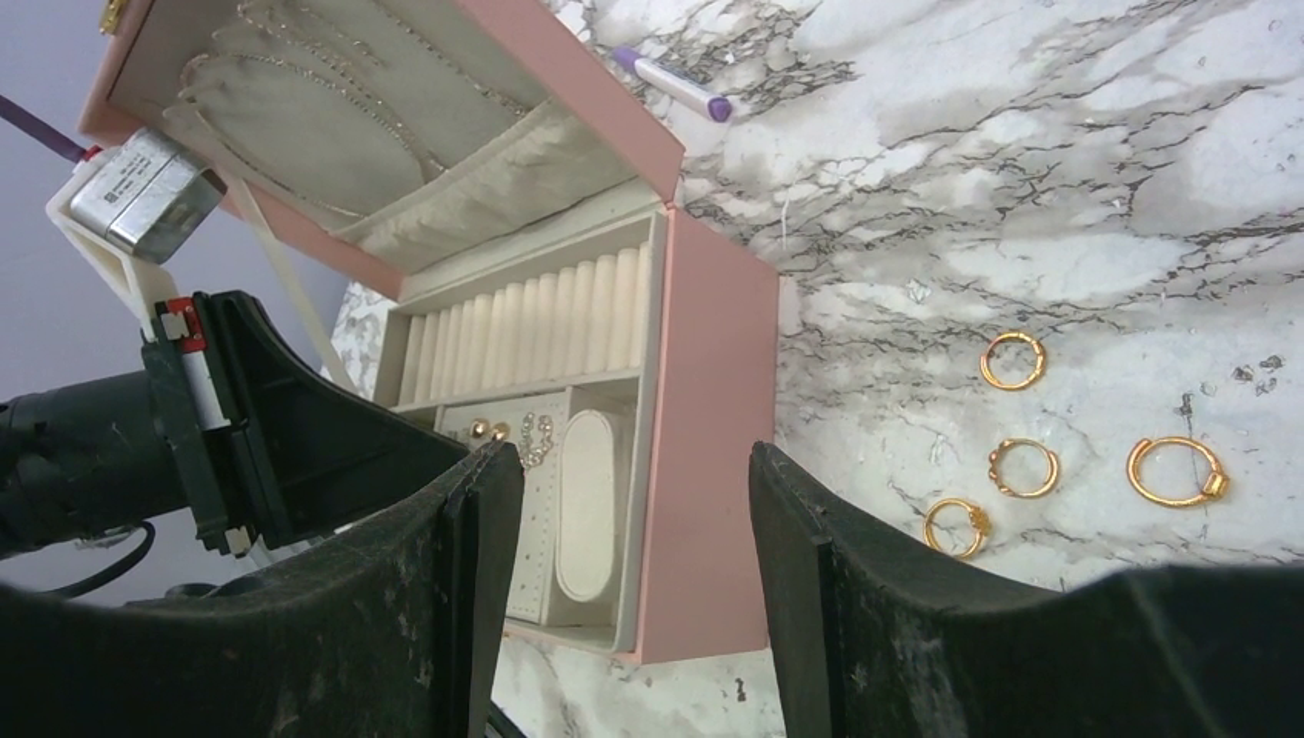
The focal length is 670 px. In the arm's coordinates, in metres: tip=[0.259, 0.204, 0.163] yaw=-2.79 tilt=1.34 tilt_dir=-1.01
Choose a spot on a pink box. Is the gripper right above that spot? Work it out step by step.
Pink box: at (703, 383)
Where the gripper would land: (907, 531)
Gap right in the picture: about -0.050 m
Gap up in the picture: about 0.057 m
Picture right, in the arm's axes = (cos(yaw), sin(yaw)) = (cos(-2.79), sin(-2.79)) = (-0.939, -0.344)
Picture up, in the arm's axes = (-sin(yaw), cos(yaw)) = (0.344, -0.939)
Move = gap right * picture right + gap up * picture up = -0.050 * (-0.939, -0.344) + 0.057 * (0.344, -0.939) = (0.067, -0.036) m
New position = tip + move = (0.259, 0.204) + (0.067, -0.036) = (0.326, 0.168) m
Length of the move = sqrt(0.067^2 + (-0.036)^2) = 0.076 m
Lined up (within 0.02 m)? 0.076 >= 0.02, so no
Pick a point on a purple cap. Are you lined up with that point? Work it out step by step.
Purple cap: at (626, 54)
Where the gripper would land: (907, 531)
Gap right in the picture: about -0.133 m
Gap up in the picture: about 0.326 m
Picture right, in the arm's axes = (cos(yaw), sin(yaw)) = (cos(-2.79), sin(-2.79)) = (-0.939, -0.344)
Picture up, in the arm's axes = (-sin(yaw), cos(yaw)) = (0.344, -0.939)
Move = gap right * picture right + gap up * picture up = -0.133 * (-0.939, -0.344) + 0.326 * (0.344, -0.939) = (0.237, -0.260) m
New position = tip + move = (0.259, 0.204) + (0.237, -0.260) = (0.496, -0.056) m
Length of the move = sqrt(0.237^2 + (-0.260)^2) = 0.352 m
Lined up (within 0.02 m)? 0.352 >= 0.02, so no
